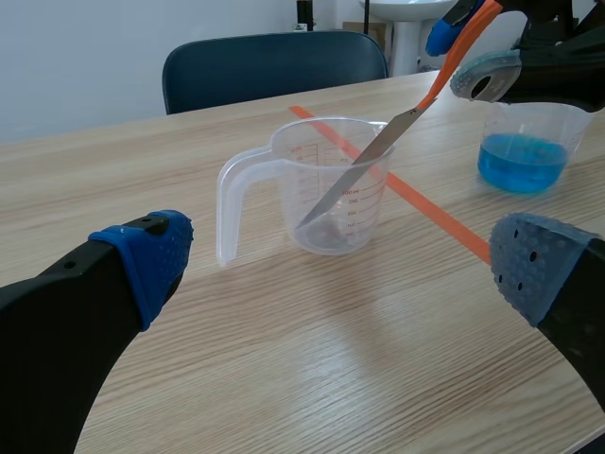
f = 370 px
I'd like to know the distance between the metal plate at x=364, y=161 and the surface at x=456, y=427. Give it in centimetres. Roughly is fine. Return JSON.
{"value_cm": 16}
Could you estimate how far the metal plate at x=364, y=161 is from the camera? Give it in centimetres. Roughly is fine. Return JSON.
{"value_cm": 24}
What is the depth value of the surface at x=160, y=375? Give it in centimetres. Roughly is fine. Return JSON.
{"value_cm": 22}
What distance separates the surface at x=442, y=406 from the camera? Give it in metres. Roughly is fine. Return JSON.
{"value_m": 0.20}
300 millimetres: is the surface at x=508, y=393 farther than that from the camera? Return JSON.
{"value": false}
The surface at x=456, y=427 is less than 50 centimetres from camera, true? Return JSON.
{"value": true}
